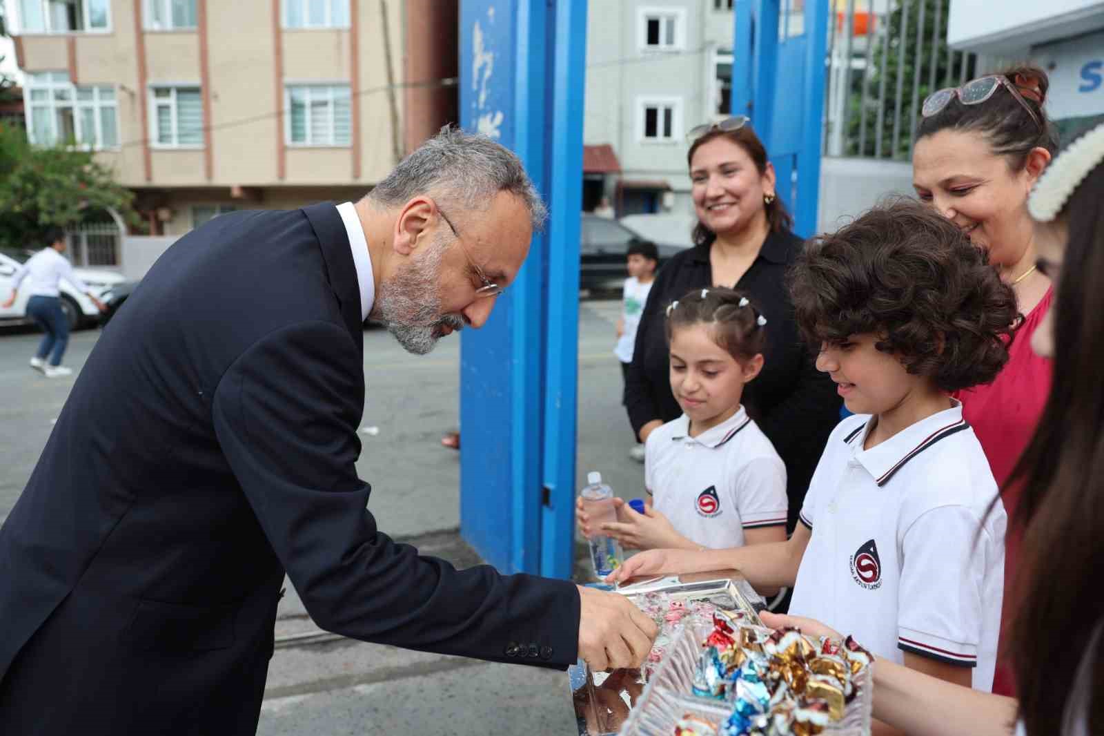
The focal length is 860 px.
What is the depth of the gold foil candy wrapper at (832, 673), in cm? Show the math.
Endpoints: (810, 664), (850, 677)
Actual size: about 5.5 cm
Size in the image = sqrt((850 - 810)^2 + (677 - 664)^2) = 42 px
Depth = focal length * actual size / size in the image = 860 * 5.5 / 42 = 112.6 cm
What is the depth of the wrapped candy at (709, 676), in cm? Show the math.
Endpoints: (709, 647), (709, 698)
Actual size: about 6.8 cm
Size in the image = 698 - 647 = 51 px
Depth = focal length * actual size / size in the image = 860 * 6.8 / 51 = 114.7 cm
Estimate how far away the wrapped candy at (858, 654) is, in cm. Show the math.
Endpoints: (847, 635), (863, 667)
Actual size: about 4.8 cm
Size in the image = sqrt((863 - 847)^2 + (667 - 635)^2) = 36 px
Depth = focal length * actual size / size in the image = 860 * 4.8 / 36 = 114.7 cm
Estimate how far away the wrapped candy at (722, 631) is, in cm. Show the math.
Endpoints: (718, 617), (718, 648)
Actual size: about 4.4 cm
Size in the image = 648 - 617 = 31 px
Depth = focal length * actual size / size in the image = 860 * 4.4 / 31 = 122.1 cm
